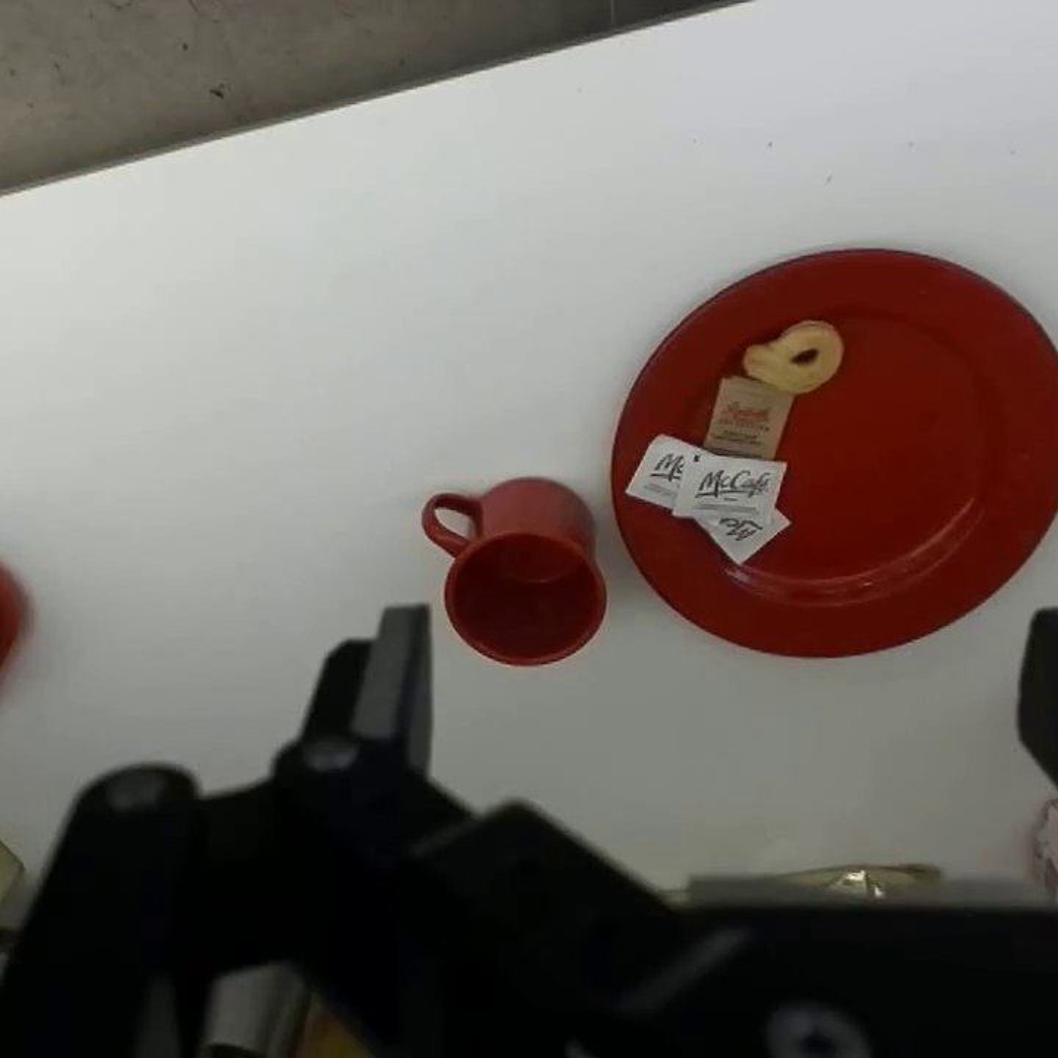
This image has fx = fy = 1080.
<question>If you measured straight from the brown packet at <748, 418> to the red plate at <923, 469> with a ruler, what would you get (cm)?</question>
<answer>10.9 cm</answer>
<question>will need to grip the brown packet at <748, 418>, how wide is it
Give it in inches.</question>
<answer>1.7 in</answer>
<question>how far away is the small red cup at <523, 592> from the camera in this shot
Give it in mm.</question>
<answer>682 mm</answer>
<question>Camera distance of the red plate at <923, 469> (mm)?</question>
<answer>633 mm</answer>
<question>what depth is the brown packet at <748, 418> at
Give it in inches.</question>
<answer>24.5 in</answer>
